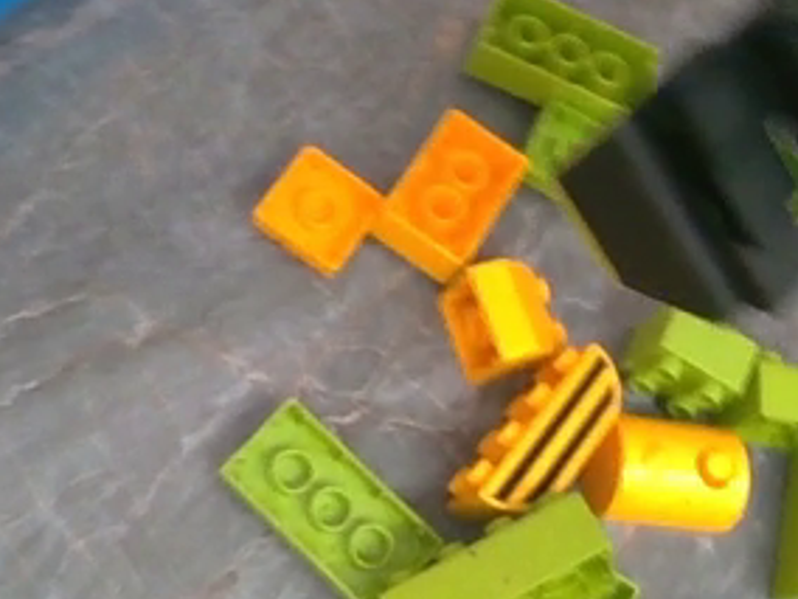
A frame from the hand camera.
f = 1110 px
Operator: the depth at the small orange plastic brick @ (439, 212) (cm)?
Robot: 36.2 cm, roughly.
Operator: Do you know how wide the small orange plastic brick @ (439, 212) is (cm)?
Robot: Looks like 3.3 cm.
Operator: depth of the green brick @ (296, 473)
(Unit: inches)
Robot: Roughly 13.1 in.
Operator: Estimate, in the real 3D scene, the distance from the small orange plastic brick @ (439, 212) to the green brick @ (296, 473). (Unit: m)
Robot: Around 0.097 m, point to point.
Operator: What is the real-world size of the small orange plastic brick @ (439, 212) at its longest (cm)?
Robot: I'd guess 5.2 cm.
